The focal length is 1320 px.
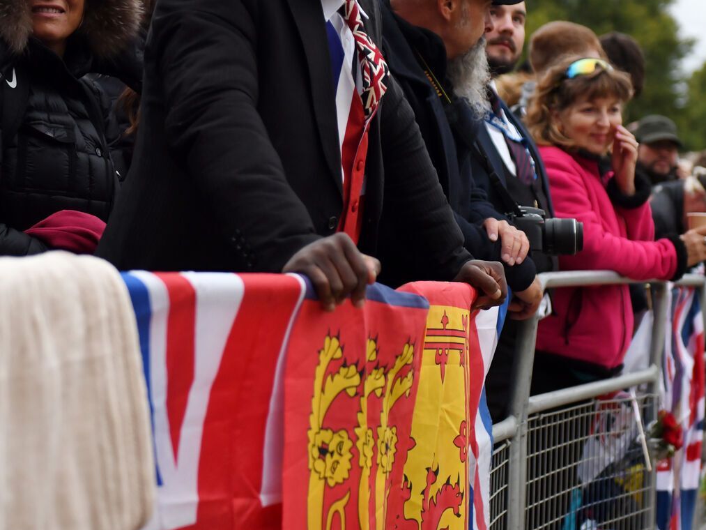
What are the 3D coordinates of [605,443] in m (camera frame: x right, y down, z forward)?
(0.90, 0.63, 4.73)

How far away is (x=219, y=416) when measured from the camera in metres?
2.15

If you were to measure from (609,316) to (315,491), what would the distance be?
2.49 meters

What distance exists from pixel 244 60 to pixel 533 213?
5.76 ft

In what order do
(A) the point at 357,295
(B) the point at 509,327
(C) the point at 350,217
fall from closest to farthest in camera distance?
1. (A) the point at 357,295
2. (C) the point at 350,217
3. (B) the point at 509,327

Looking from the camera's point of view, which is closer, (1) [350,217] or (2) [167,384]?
(2) [167,384]

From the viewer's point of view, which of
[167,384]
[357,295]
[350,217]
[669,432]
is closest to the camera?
[167,384]

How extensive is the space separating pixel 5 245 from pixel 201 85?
86 centimetres

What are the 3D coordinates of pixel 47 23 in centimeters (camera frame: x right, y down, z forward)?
(-86, -68, 370)

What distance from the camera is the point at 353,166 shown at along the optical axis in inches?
120

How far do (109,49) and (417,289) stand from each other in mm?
1464

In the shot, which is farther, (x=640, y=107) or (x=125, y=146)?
(x=640, y=107)

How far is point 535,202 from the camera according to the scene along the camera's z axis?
15.2 feet

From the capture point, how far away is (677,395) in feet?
17.9

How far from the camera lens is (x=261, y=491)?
227cm

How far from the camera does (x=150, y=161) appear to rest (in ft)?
9.17

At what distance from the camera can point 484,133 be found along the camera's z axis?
441 cm

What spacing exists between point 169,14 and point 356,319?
2.57 ft

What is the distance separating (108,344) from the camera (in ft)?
5.93

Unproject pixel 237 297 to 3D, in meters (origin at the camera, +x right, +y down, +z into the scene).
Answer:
(-0.18, 0.05, 2.12)

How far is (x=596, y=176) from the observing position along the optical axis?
5.26 m

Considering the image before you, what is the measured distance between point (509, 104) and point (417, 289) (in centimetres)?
375

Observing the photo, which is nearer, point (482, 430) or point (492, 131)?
point (482, 430)
